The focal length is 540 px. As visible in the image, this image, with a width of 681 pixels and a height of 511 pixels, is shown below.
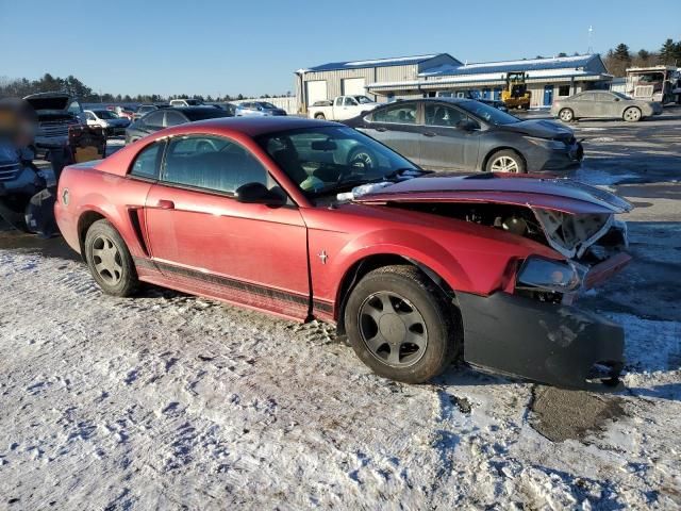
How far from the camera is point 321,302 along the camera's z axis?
3447 mm

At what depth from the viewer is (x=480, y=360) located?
2906mm

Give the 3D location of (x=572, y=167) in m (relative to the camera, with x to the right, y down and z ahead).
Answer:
(4.02, -1.52, 9.35)

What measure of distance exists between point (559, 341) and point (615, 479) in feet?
2.14

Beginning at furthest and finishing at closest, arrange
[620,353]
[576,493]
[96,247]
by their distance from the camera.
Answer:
[96,247] → [620,353] → [576,493]

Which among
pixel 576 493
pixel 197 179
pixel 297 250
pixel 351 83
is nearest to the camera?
pixel 576 493

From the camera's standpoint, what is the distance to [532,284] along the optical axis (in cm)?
278

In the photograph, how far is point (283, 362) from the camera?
138 inches

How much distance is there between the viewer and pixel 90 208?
15.4 feet

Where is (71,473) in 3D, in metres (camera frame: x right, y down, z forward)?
(-1.25, 1.02, 2.52)

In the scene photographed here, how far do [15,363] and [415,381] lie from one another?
8.81 ft

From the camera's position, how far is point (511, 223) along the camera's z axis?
323 centimetres

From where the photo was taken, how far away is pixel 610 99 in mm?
27062

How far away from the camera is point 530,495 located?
2.26 m

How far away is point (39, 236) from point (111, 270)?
3.19m

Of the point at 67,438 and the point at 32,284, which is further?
the point at 32,284

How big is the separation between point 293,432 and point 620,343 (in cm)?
171

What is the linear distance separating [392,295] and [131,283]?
8.51 ft

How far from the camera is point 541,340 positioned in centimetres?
272

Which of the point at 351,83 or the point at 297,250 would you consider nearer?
the point at 297,250

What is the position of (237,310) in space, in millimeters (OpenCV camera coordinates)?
(-839, 448, 4418)

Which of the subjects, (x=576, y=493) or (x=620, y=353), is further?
(x=620, y=353)

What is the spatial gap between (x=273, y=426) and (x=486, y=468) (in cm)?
108
